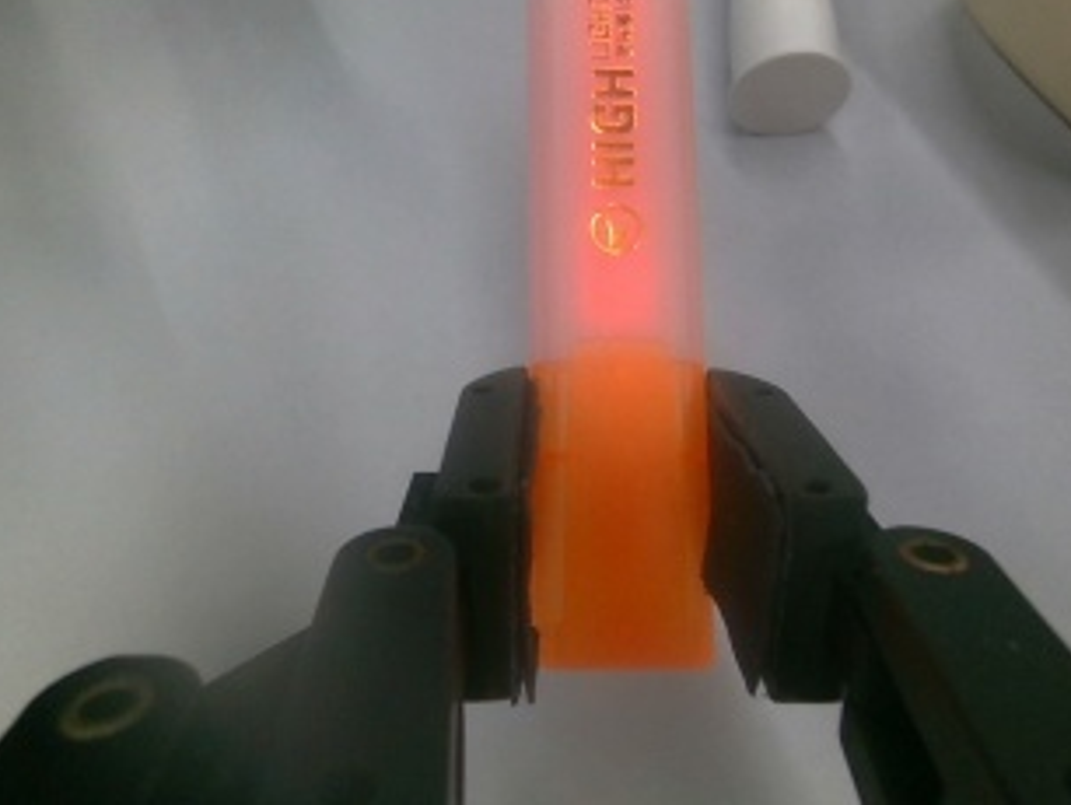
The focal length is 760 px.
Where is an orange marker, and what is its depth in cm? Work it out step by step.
Pixel: (624, 617)
Edges: (537, 316), (698, 316)
Size in pixels = 698 - 537 = 161 px
Real size ≈ 1.8 cm
Depth = focal length * real size / size in pixels = 760 * 1.8 / 161 = 8.5 cm
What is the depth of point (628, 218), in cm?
8.8
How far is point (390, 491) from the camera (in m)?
0.170
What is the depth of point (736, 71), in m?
0.171
